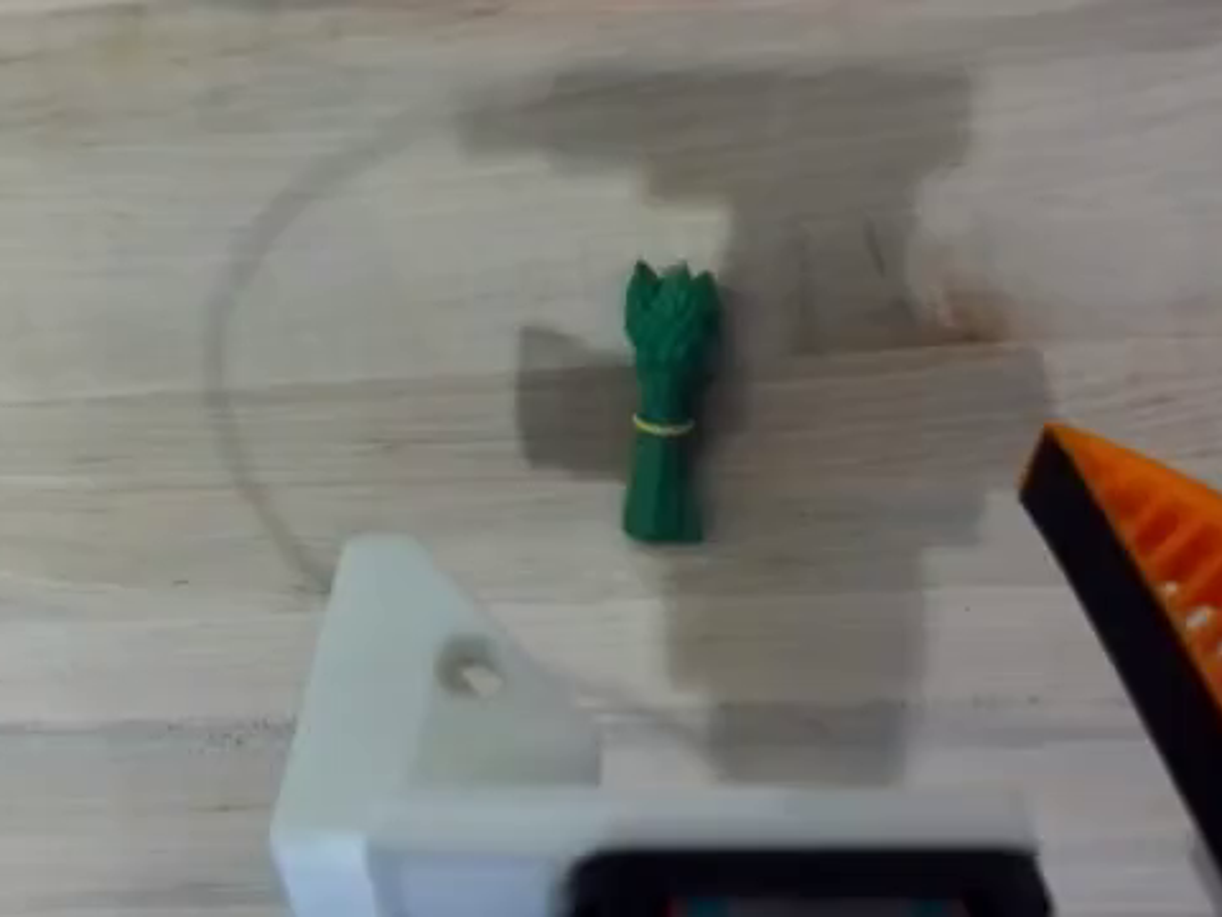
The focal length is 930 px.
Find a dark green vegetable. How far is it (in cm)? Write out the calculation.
Pixel: (668, 403)
Edge pixels: (673, 266), (673, 543)
Size in pixels = 543 - 266 = 277 px
Real size: about 10.0 cm
Distance = focal length * real size / size in pixels = 930 * 10.0 / 277 = 33.6 cm
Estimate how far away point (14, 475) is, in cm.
37.2
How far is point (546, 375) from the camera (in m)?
0.35
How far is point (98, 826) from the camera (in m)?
0.39
